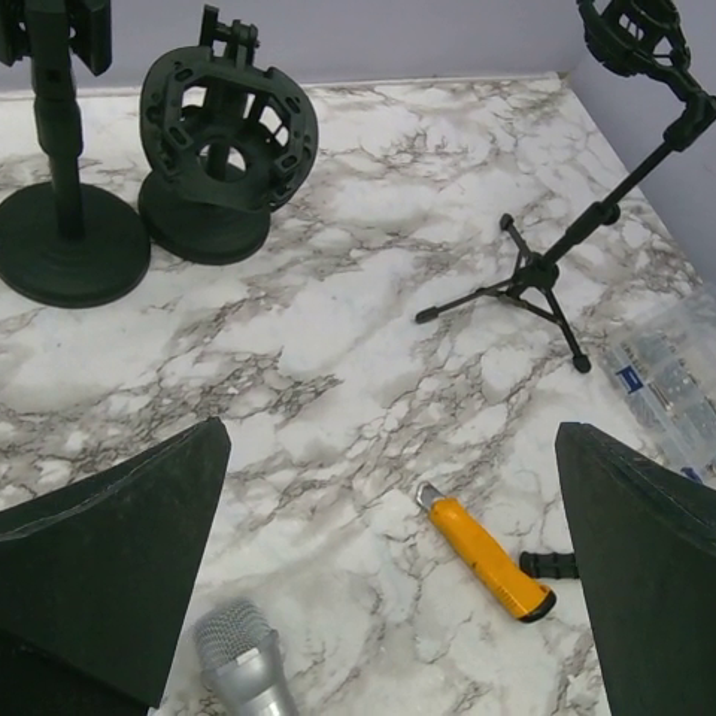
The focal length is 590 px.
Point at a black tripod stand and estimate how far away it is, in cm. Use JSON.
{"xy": [627, 36], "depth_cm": 39.5}
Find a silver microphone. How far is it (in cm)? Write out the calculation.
Position in the image: (239, 649)
Endpoints: (203, 674), (280, 654)
Span in pixels = sqrt((280 - 203)^2 + (674 - 654)^2) = 80 px
Physical span ≈ 4.5 cm
Distance = focal length * physical span / span in pixels = 590 * 4.5 / 80 = 33.2 cm
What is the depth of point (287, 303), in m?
0.512
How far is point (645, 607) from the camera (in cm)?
9.6
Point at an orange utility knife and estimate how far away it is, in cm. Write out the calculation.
Position in the image: (530, 600)
Endpoints: (417, 494), (544, 615)
Span in pixels = sqrt((544 - 417)^2 + (615 - 494)^2) = 175 px
Physical span ≈ 13.9 cm
Distance = focal length * physical span / span in pixels = 590 * 13.9 / 175 = 46.9 cm
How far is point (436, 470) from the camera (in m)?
0.504
